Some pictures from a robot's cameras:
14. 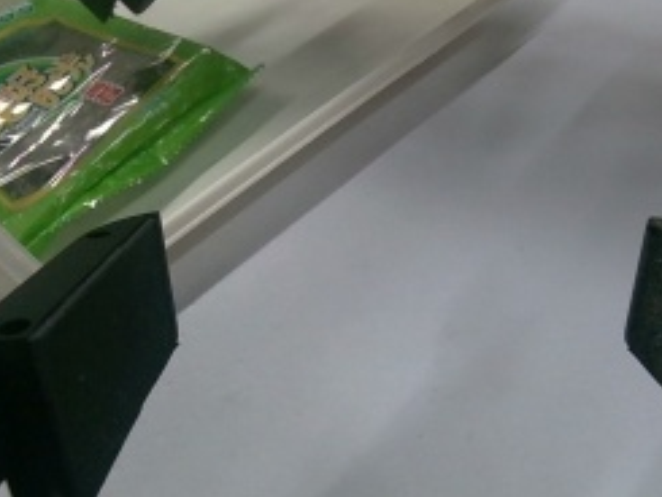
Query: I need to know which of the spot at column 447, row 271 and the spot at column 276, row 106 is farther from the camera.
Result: The spot at column 276, row 106.
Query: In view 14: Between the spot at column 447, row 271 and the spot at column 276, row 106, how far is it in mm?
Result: About 107 mm.
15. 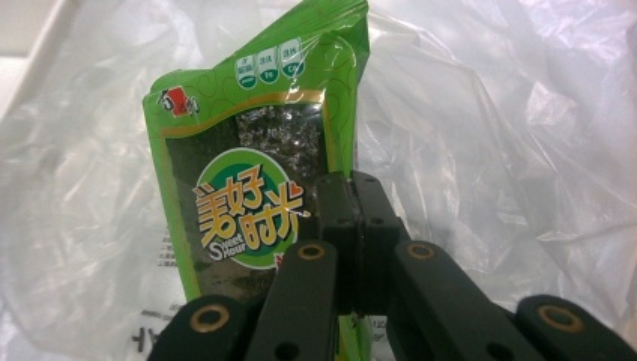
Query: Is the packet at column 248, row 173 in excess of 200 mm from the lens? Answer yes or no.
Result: No.
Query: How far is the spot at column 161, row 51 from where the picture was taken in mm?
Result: About 218 mm.
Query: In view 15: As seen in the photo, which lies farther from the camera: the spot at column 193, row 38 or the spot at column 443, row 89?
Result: The spot at column 193, row 38.
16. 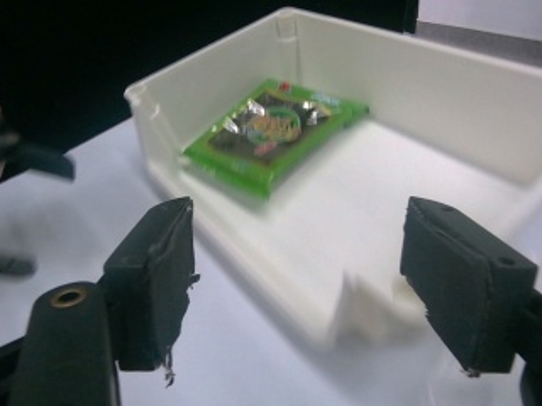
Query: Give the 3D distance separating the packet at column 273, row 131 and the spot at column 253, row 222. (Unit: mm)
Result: About 93 mm.
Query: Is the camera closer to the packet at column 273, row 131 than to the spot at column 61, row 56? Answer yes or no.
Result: Yes.
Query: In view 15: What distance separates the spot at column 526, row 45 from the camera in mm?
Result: About 183 mm.
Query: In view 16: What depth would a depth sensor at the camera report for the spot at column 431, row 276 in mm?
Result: About 86 mm.
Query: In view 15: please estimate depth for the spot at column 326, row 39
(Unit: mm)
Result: About 105 mm.
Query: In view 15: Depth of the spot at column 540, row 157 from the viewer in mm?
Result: About 166 mm.
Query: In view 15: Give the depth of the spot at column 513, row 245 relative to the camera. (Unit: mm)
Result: About 160 mm.
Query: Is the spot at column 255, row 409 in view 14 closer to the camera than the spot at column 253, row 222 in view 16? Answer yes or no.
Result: Yes.
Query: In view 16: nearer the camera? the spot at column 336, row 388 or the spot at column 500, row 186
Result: The spot at column 336, row 388.
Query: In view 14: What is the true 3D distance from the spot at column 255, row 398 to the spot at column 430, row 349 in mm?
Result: About 52 mm.
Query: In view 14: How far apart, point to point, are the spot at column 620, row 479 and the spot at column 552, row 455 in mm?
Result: About 17 mm.
